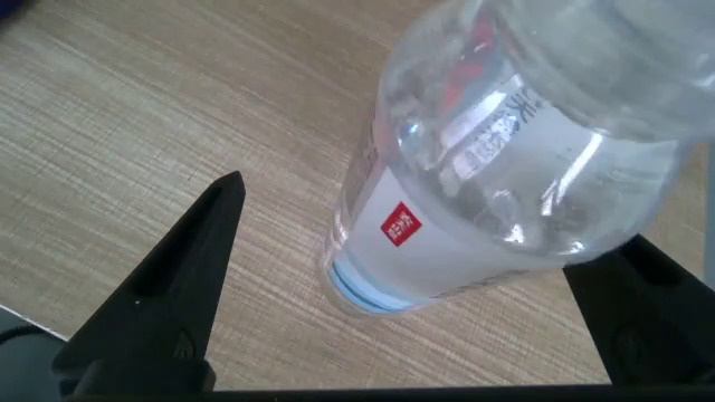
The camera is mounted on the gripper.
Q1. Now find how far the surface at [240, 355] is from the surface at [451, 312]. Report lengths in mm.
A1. About 114 mm.

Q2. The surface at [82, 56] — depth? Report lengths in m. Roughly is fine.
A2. About 0.21 m.

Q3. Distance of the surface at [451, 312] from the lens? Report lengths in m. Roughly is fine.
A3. About 0.21 m.

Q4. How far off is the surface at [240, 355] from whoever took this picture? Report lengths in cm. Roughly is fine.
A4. About 18 cm.

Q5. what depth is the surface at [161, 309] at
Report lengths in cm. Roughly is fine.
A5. About 7 cm.

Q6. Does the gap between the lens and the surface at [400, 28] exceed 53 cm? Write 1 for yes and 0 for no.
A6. 0

